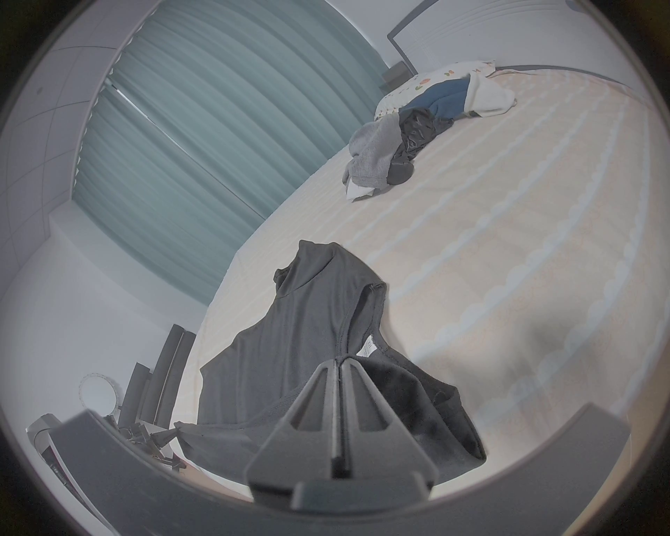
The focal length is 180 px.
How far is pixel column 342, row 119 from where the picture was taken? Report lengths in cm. Approximately 122.1 centimeters.
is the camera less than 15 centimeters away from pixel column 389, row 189 no
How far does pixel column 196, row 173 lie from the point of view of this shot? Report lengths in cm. Its depth is about 127.8 centimeters.
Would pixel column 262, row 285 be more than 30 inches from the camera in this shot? no
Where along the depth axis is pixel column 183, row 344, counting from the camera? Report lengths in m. Close to 1.620 meters.
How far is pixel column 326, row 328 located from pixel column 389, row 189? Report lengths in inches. They're about 11.9 inches apart.
